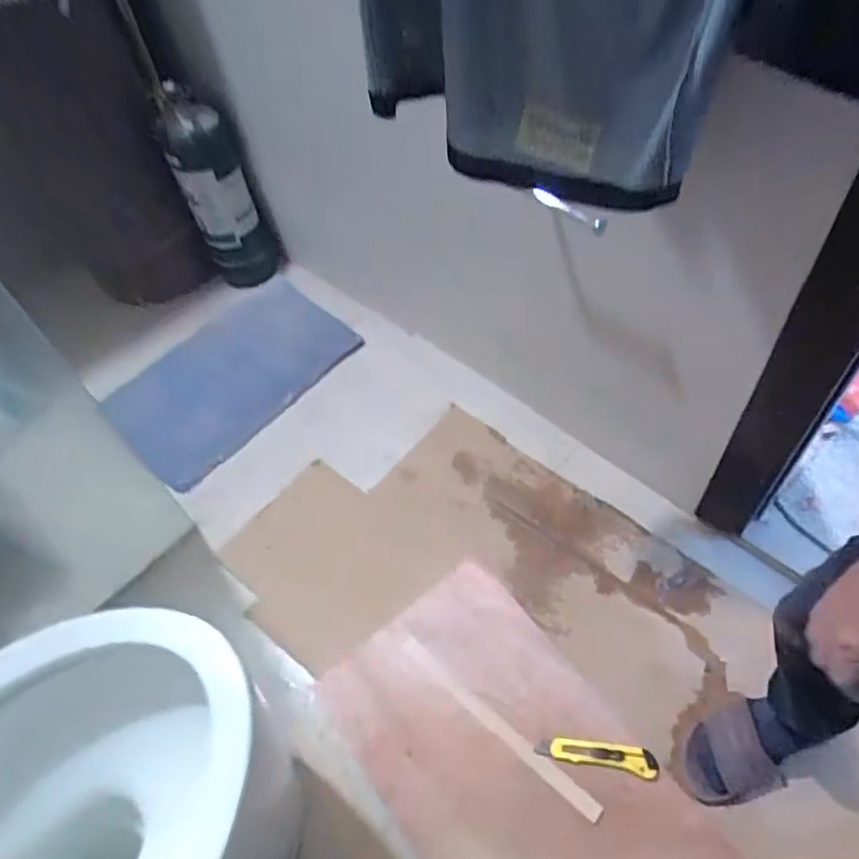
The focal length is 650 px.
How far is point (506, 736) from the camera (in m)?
0.923
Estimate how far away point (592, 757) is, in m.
0.902
